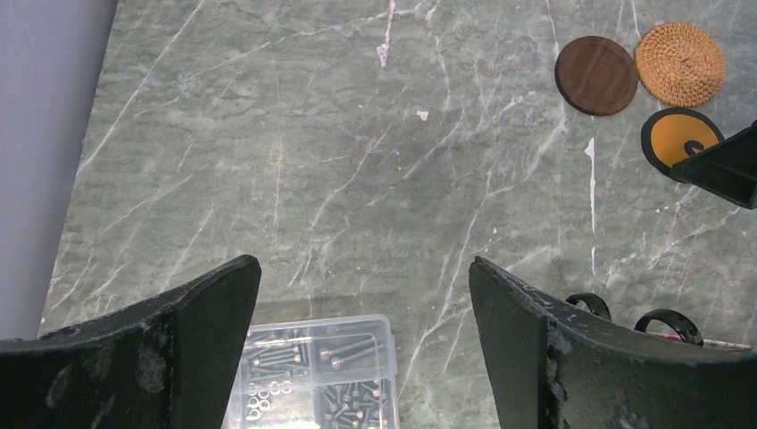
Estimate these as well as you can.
Prompt: To pick up the brown wooden coaster @ <594, 69>, how wide is it across? Answer in a sentence.
Response: That'd be about 0.091 m.

Prompt: The brown wooden coaster @ <594, 69> — depth? Answer in a sentence.
Response: It's 0.407 m away.

